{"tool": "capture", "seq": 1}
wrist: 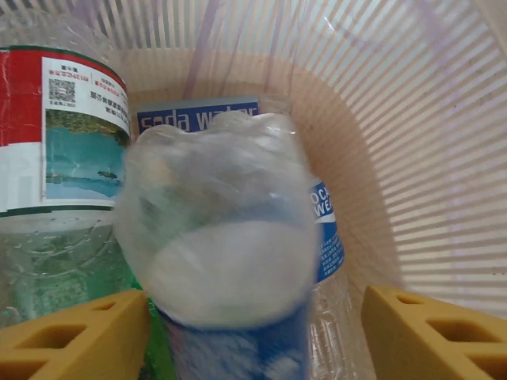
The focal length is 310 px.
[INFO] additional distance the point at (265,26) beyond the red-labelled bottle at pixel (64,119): 5 cm
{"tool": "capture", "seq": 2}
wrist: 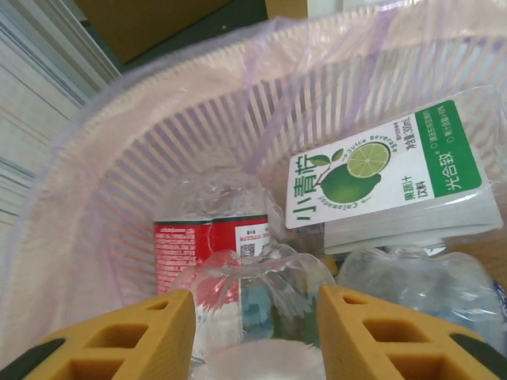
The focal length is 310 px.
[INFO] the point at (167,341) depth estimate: 7 cm
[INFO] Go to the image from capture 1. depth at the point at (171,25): 16 cm
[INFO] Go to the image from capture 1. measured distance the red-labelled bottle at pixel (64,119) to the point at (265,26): 11 cm
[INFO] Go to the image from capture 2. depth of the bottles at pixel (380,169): 15 cm
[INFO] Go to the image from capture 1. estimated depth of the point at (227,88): 21 cm
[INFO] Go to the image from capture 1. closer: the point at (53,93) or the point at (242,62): the point at (53,93)
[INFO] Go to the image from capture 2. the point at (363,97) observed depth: 17 cm
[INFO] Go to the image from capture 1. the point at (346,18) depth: 15 cm
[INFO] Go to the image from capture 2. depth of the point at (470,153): 13 cm
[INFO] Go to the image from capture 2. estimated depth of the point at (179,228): 16 cm
